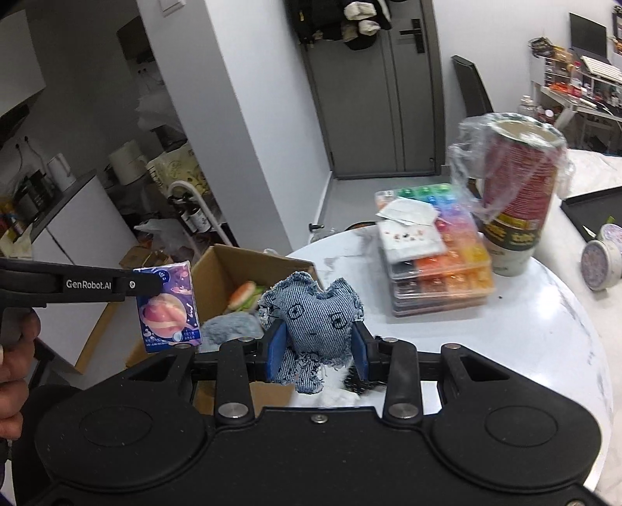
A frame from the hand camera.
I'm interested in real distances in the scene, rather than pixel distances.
(1) Judging from the image, how far is the spot at 362,259 from the spot at 245,83?
Solution: around 31.1 inches
(2) Looking at this photo, is the spot at 354,177 farther from the camera than the spot at 486,232? Write 1 for yes and 0 for no.
Solution: 1
(3) Which sits closer to the camera, the spot at 153,190 or the spot at 165,93, in this frame?
Solution: the spot at 165,93
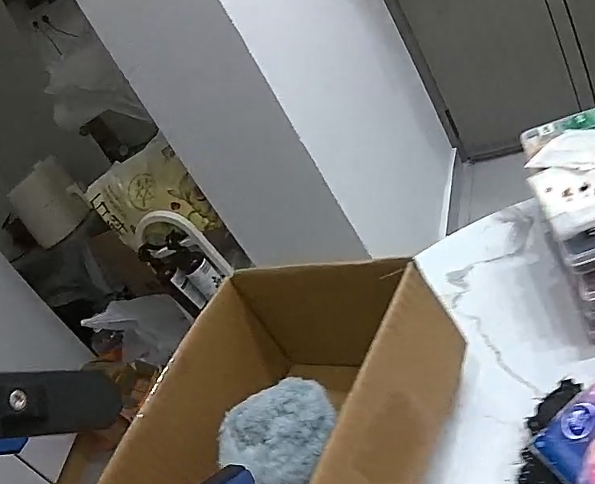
(4) Judging from the image, how far is the spot at 551,356 from the spot at 245,170?
Solution: around 33.7 inches
(5) Looking at this photo, is the spot at 551,356 farther from the camera than the spot at 294,340? Write 1 for yes and 0 for no.
Solution: 0
(6) Which sits closer to the camera, the spot at 215,54 or the spot at 310,444, in this frame?
Solution: the spot at 310,444
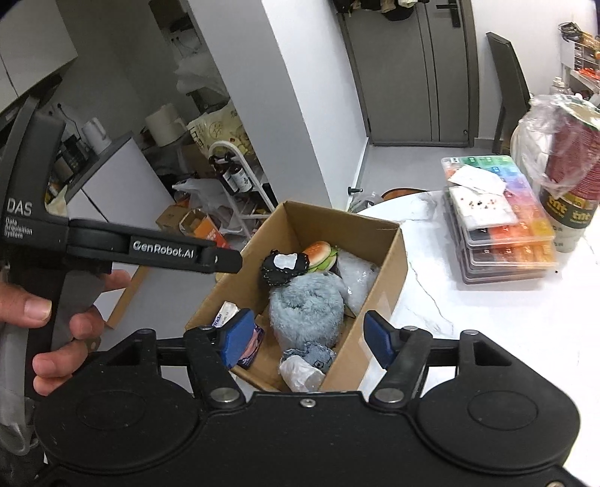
(7) Judging from the image, how far is the spot at 83,232 from the spot at 407,436?
Solution: around 5.7 inches
(8) Looking at this photo, is the spot at 291,226 farther from the camera than the spot at 407,436? Write 1 for yes and 0 for no.
Solution: 1
(9) Which sits closer to the camera, the spot at 440,65 or the spot at 363,350, in this frame?
Solution: the spot at 363,350
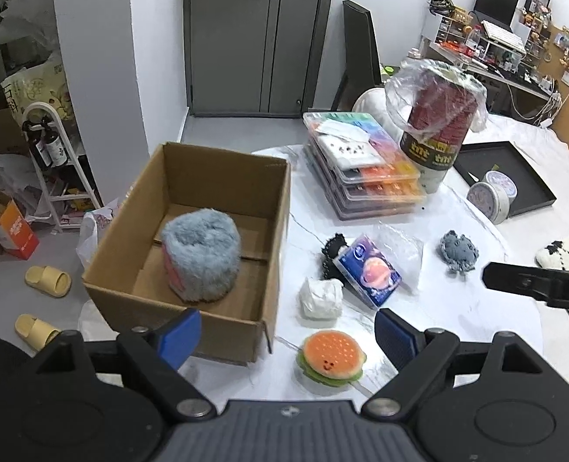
(10) Judging from the image, how far is the spot at 469,96 from the spot at 409,153?
Solution: around 5.6 inches
(11) Looking at this photo, is the spot at 494,270 farther from the camera than the spot at 409,153? Write 1 for yes and 0 for no.
Solution: 0
(12) Which sits closer to the camera, the spot at 389,398 or the spot at 339,28, in this frame?
Solution: the spot at 389,398
